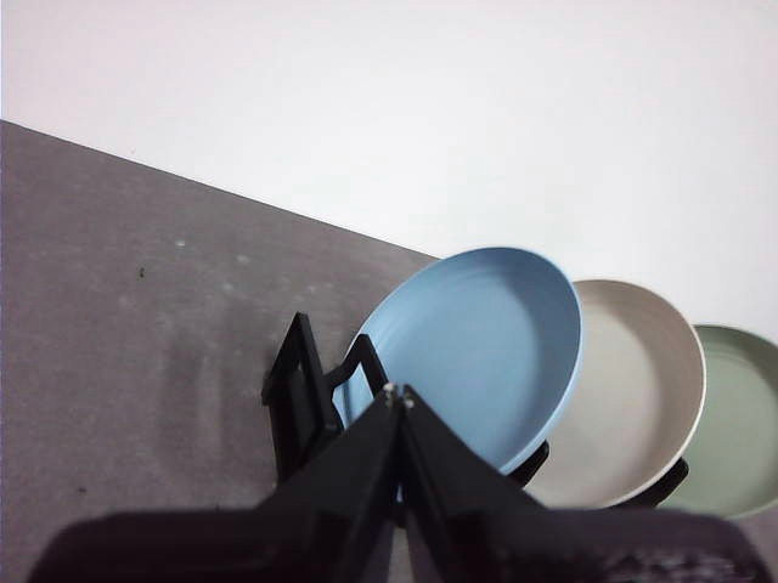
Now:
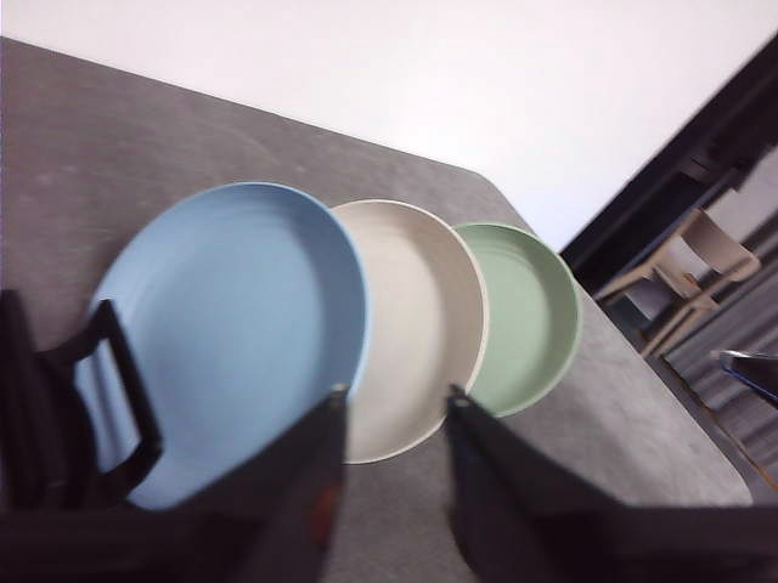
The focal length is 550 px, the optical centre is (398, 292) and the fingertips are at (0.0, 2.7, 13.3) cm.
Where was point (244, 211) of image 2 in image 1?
[474, 274]
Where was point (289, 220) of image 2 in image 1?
[513, 279]
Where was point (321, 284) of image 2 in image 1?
[537, 334]
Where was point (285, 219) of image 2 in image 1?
[508, 279]
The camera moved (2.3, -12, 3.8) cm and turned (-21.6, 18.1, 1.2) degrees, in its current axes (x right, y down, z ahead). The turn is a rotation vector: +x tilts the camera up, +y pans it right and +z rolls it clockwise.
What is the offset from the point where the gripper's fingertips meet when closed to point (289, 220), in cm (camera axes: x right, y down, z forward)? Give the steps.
Match in image 1: (513, 279)
Lens distortion: small
Without the rotation = (513, 279) rotated by (21.6, -18.1, -1.2) degrees = (335, 59)
Shift in y = 59 − 220 = -161 px
Pixels from centre = 59 − 292 = -233 px
Depth = (focal length × move down − pixels from centre × move ahead) / shift = (550 × (-12) − (-233) × 3.8) / (-161) = (-6600 − (-885.4)) / (-161) = -5714.6 / (-161) = 35.5 cm
Right of the camera = (x − centre x) × depth / focal length = (289 − 398) × 35.5 / 550 = -7.0 cm
Down from the camera = (y − centre y) × depth / focal length = (220 − 292) × 35.5 / 550 = -4.6 cm
Offset = (right, down, depth) − fingertips = (-7.0, -4.6, 35.5) − (0.0, 2.7, 13.3) = (-7.0, -7.3, 22.2) cm
Would closing now pinch that exact spot? no
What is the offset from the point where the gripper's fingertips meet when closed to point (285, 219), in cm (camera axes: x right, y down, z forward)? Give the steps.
Match in image 1: (508, 279)
Lens distortion: small
Without the rotation = (508, 279) rotated by (21.6, -18.1, -1.2) degrees = (330, 58)
Shift in y = 58 − 219 = -161 px
Pixels from centre = 58 − 292 = -234 px
Depth = (focal length × move down − pixels from centre × move ahead) / shift = (550 × (-12) − (-234) × 3.8) / (-161) = (-6600 − (-889.2)) / (-161) = -5710.8 / (-161) = 35.5 cm
Right of the camera = (x − centre x) × depth / focal length = (285 − 398) × 35.5 / 550 = -7.3 cm
Down from the camera = (y − centre y) × depth / focal length = (219 − 292) × 35.5 / 550 = -4.7 cm
Offset = (right, down, depth) − fingertips = (-7.3, -4.7, 35.5) − (0.0, 2.7, 13.3) = (-7.3, -7.4, 22.2) cm
Would closing now pinch that exact spot? no
